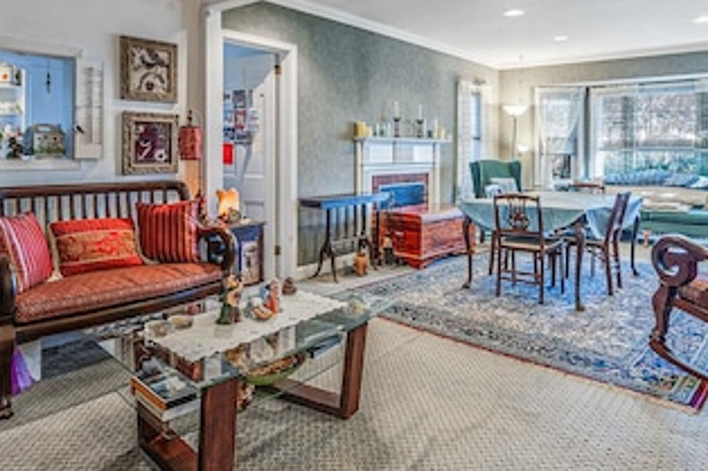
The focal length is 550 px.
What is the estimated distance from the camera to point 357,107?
5.66 metres

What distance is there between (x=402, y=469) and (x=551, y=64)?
7.25m

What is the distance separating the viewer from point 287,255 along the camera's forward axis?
505 cm

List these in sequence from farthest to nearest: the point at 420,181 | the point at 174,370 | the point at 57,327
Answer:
the point at 420,181 > the point at 57,327 > the point at 174,370

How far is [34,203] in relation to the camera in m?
3.19

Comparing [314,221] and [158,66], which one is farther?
[314,221]

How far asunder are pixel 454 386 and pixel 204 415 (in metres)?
1.48

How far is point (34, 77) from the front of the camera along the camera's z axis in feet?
11.8

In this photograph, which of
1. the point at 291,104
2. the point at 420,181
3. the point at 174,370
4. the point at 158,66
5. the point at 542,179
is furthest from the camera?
the point at 542,179

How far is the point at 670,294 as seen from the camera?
3.12 metres

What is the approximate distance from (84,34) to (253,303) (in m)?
2.11

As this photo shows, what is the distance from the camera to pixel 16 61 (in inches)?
140

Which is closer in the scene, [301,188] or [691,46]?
[301,188]

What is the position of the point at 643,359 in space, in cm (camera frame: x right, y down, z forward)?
(163, 66, 341)

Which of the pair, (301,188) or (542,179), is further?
(542,179)

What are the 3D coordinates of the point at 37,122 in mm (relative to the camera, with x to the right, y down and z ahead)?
(-2202, -791, 3591)

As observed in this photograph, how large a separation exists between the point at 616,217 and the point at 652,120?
3.64 meters

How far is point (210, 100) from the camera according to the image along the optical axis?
157 inches

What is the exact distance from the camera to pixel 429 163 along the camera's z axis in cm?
692

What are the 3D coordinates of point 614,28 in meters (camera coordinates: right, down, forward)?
(2.81, -2.29, 5.88)

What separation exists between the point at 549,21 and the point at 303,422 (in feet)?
15.8

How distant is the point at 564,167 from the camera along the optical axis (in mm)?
8245

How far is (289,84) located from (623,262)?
13.0 feet
